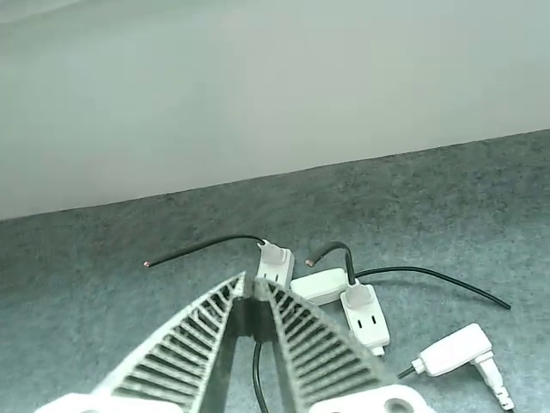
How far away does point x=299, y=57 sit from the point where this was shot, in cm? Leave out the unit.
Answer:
32.2
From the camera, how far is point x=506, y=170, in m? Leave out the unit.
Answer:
0.376
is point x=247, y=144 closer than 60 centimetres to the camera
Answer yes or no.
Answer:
yes
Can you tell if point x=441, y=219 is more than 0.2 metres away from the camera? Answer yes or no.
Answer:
yes
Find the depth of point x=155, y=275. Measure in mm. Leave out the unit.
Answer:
412
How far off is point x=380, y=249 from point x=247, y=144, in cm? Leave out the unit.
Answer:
17.1
